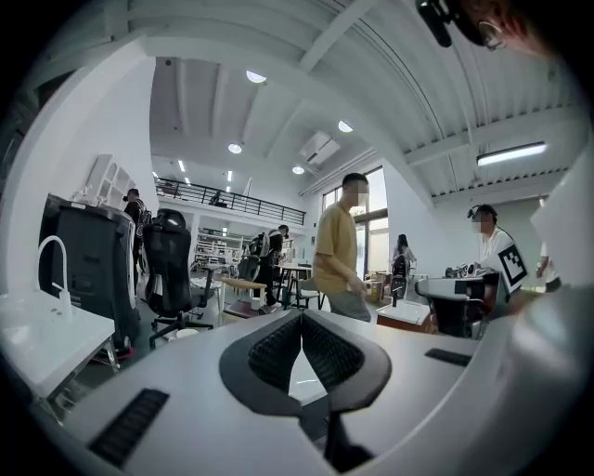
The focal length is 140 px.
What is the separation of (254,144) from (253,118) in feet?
4.466

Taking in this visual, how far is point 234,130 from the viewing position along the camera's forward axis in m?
4.815

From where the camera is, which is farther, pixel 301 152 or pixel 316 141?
pixel 301 152

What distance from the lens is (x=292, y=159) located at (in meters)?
6.185

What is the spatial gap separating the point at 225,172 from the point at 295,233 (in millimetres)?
4588

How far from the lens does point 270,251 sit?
226.4 centimetres

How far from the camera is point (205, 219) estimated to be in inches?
210.70

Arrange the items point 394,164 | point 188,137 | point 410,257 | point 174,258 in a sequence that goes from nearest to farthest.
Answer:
point 174,258
point 394,164
point 410,257
point 188,137

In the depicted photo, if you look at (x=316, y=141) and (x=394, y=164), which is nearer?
(x=394, y=164)

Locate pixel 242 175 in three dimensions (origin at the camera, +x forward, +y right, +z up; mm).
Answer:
(6295, -2753, 3183)

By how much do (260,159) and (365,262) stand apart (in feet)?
21.261

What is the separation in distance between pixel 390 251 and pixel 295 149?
5522 millimetres

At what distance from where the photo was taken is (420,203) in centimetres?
287.3

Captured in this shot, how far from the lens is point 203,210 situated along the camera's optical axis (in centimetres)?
497.0

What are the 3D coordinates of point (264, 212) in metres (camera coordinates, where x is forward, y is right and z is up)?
(6.484, -1.595, 1.300)

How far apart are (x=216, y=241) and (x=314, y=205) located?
16.365 ft

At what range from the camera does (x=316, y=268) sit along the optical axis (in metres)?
0.985

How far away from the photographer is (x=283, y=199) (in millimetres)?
7019

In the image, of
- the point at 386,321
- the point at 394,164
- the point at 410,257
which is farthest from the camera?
the point at 410,257

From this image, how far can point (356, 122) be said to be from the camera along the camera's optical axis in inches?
46.10

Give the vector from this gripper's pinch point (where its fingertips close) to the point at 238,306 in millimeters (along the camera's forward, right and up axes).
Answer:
(1001, -539, -530)

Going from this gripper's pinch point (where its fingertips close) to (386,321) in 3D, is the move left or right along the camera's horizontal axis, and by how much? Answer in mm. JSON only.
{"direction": "right", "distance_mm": 758}

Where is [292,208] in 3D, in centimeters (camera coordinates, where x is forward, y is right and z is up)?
(713.1, -30.0, 160.7)

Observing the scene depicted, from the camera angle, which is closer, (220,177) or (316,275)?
(316,275)

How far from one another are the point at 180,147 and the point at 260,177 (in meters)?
3.960

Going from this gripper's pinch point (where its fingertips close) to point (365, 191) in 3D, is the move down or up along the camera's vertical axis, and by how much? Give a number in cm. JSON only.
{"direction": "up", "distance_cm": 41.1}

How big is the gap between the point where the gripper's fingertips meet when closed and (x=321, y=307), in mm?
2216
